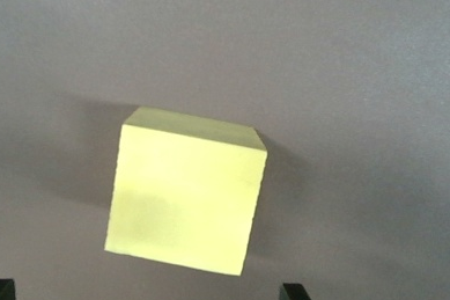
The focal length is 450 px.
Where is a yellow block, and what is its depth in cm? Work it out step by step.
Pixel: (186, 205)
Edge pixels: (115, 176), (256, 204)
Apparent size = sqrt((256 - 115)^2 + (204 - 176)^2) = 144 px
Actual size ≈ 6.3 cm
Depth = focal length * actual size / apparent size = 450 * 6.3 / 144 = 19.7 cm
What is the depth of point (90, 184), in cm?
26.4
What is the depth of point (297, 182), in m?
0.25
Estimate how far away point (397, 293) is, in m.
0.26
